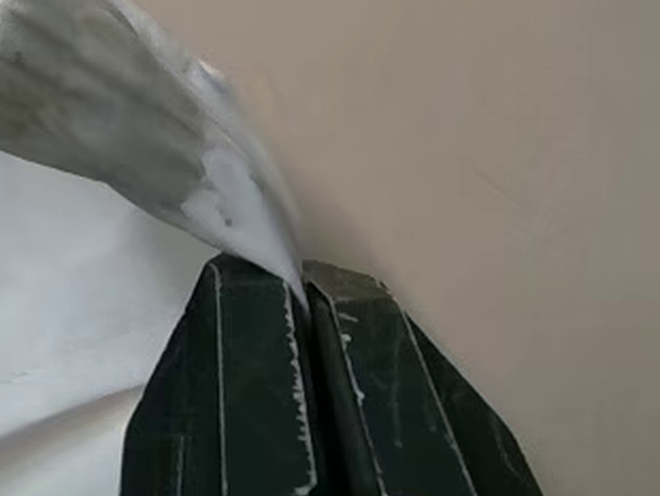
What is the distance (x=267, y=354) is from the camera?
6.8 centimetres

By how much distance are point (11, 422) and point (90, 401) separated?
0.013 meters

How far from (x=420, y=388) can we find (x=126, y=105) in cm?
3.6

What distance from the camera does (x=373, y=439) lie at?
0.206 ft

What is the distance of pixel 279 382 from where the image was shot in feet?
0.215

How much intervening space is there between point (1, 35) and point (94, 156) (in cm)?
1.6

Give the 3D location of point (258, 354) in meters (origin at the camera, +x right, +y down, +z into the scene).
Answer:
(-0.006, 0.008, 0.068)

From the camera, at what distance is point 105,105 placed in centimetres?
7.4

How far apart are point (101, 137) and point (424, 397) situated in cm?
3.6

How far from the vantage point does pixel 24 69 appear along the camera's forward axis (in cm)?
6.6

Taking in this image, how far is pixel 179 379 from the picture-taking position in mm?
67

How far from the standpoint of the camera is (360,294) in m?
0.076

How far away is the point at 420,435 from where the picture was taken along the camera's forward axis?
0.210 feet

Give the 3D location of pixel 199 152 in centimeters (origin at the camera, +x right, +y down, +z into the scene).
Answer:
(-1.3, -0.9, 8.2)

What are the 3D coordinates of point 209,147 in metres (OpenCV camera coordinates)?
(-0.012, -0.010, 0.082)

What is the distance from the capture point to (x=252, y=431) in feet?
0.202
